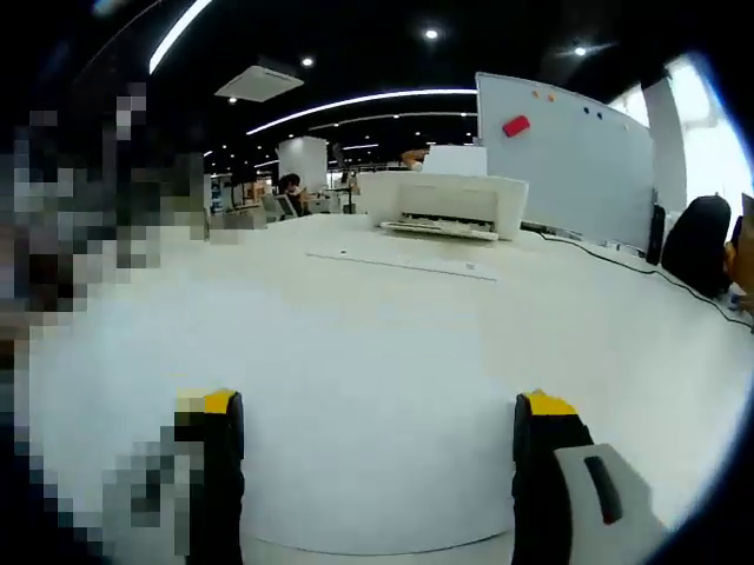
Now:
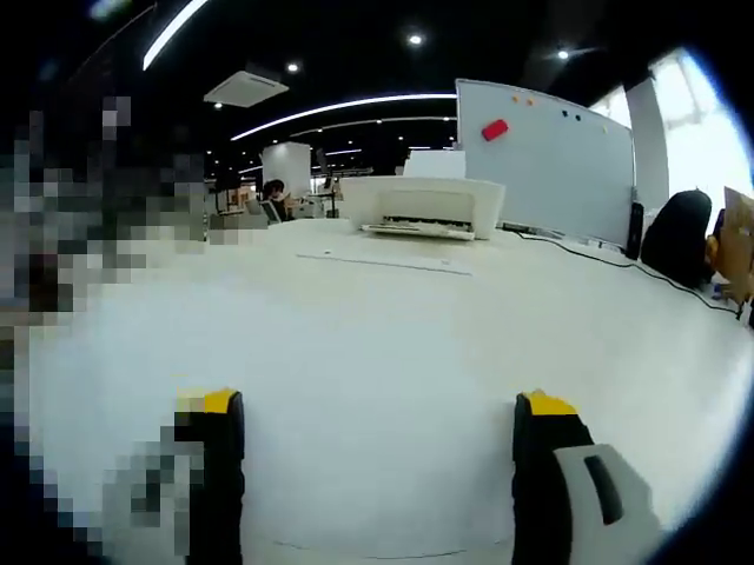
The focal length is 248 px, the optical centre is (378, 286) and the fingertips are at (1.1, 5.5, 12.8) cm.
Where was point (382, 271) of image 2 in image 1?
[401, 273]
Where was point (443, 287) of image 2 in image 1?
[460, 289]
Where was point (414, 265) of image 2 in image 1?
[431, 266]
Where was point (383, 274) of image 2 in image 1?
[402, 278]
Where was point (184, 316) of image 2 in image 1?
[186, 320]
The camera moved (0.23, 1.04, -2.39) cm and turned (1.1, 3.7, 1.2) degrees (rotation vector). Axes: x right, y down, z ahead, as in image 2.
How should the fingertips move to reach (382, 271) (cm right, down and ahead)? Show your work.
Match in image 1: (401, 273)
Lens distortion: small
With the camera's turn undone = (401, 273) rotated by (-1.1, -3.7, -1.2) degrees = (385, 278)
Disparity in y = 278 − 271 = 7 px, too small to triangulate
Estimated depth ≈ 32.6 cm
Right of the camera = (x − centre x) × depth ÷ focal length = (382 − 378) × 32.6 ÷ 248 = 0.5 cm
Down from the camera = (y − centre y) × depth ÷ focal length = (271 − 286) × 32.6 ÷ 248 = -2.0 cm
Offset = (right, down, depth) − fingertips = (0.5, -2.0, 32.6) − (1.1, 5.5, 12.8) = (-0.6, -7.5, 19.8) cm
If I closed now, would that point be between the fingertips? no
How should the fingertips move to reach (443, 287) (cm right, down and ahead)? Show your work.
Match in image 1: (460, 289)
Lens distortion: small
With the camera's turn undone = (460, 289) rotated by (-1.1, -3.7, -1.2) degrees = (443, 292)
Disparity in y = 292 − 287 = 5 px, too small to triangulate
Estimated depth ≈ 27.2 cm
Right of the camera ≈ 7.3 cm
Down from the camera ≈ 0.2 cm
Offset = (right, down, depth) − fingertips = (7.3, 0.2, 27.2) − (1.1, 5.5, 12.8) = (6.2, -5.3, 14.4) cm
If I closed now, would that point be between the fingertips? no
